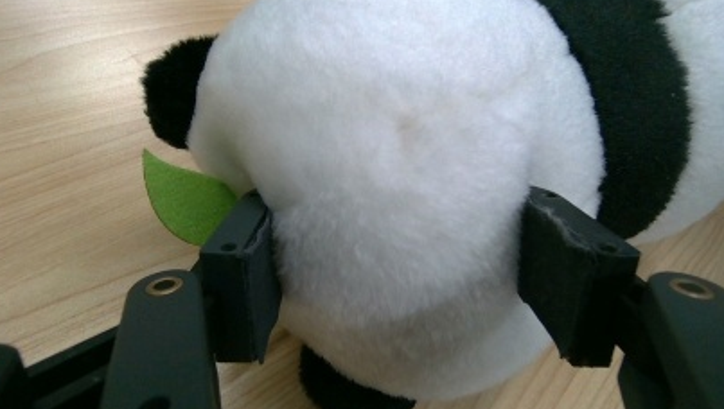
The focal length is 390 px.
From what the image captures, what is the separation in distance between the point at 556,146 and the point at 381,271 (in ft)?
0.198

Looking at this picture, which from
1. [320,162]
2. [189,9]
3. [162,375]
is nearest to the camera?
[162,375]

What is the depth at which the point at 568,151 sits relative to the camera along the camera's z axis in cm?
11.1

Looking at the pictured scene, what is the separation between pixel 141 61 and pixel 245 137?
14.9cm

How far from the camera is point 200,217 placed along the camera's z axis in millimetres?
111

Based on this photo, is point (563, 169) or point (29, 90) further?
point (29, 90)

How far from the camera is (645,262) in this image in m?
0.229

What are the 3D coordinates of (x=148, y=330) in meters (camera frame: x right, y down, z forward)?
(-0.032, 0.019, 0.058)

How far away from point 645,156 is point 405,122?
91mm

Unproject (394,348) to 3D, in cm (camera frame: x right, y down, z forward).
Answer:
(0.8, 3.7, 10.0)

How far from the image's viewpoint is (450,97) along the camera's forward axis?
91 millimetres

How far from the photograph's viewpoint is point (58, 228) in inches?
5.61

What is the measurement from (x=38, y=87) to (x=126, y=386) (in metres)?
0.190

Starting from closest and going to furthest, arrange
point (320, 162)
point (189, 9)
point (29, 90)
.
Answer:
point (320, 162), point (29, 90), point (189, 9)

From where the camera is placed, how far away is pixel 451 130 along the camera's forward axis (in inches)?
3.57

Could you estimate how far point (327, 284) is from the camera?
97mm

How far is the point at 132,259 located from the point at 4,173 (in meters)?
0.062

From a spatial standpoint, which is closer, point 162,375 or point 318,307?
point 162,375

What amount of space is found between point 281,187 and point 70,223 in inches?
4.21

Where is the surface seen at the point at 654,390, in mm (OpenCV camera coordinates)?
(46, 29, 61)

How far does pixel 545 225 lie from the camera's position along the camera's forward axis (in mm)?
79

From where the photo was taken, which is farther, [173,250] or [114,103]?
[114,103]

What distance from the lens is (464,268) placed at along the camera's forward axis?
0.093 metres
